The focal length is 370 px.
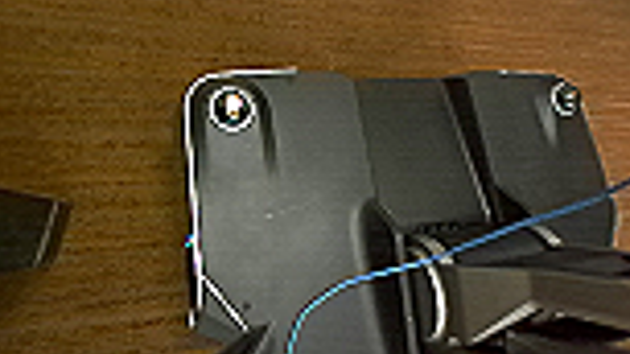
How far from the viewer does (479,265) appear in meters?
0.35

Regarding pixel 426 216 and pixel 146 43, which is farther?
pixel 146 43

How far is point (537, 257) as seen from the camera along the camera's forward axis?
370 mm

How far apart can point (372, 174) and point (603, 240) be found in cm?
39.6

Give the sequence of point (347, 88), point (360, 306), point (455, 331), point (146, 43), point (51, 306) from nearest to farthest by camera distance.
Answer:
point (455, 331) → point (360, 306) → point (347, 88) → point (51, 306) → point (146, 43)

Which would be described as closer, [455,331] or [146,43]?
[455,331]

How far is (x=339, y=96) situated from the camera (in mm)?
508

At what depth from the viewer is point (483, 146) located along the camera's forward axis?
552 millimetres

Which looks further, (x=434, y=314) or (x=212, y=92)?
(x=212, y=92)

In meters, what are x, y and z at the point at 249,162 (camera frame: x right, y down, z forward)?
(-0.080, -0.017, 0.456)

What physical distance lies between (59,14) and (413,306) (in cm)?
78.9

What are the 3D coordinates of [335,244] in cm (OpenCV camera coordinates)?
(2.5, 8.2, 44.8)

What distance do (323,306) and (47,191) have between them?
21.00 inches

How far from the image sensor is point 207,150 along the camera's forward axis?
446 mm

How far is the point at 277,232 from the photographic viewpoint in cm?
44.1

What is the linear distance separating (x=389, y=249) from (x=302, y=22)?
1.868 ft

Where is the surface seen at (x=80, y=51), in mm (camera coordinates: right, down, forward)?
(-431, -231, 701)

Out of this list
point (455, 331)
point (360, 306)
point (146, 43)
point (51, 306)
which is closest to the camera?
point (455, 331)

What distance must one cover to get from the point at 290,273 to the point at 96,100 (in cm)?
51.8

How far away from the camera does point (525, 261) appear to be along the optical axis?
1.147 ft

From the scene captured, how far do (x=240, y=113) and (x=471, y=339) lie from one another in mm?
351

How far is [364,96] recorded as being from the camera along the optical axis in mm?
568

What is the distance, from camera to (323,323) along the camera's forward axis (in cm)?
42.1
